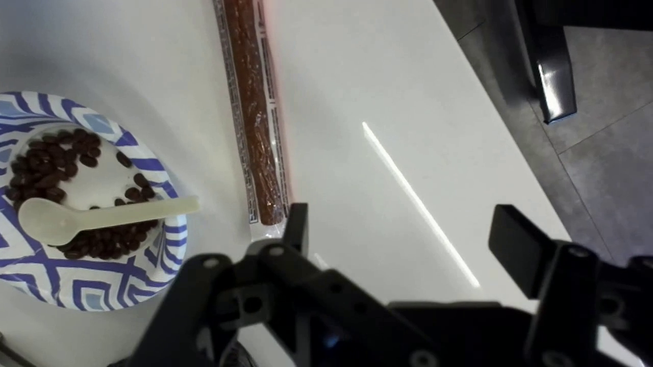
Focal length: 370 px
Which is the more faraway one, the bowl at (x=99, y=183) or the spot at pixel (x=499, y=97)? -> The spot at pixel (x=499, y=97)
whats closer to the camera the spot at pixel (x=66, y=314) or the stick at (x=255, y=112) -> The stick at (x=255, y=112)
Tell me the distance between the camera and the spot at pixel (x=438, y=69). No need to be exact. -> 8 in
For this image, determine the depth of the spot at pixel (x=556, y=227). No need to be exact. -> 10 in
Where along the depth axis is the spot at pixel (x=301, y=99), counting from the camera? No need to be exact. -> 9 in
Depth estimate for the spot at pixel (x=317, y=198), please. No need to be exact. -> 10 in
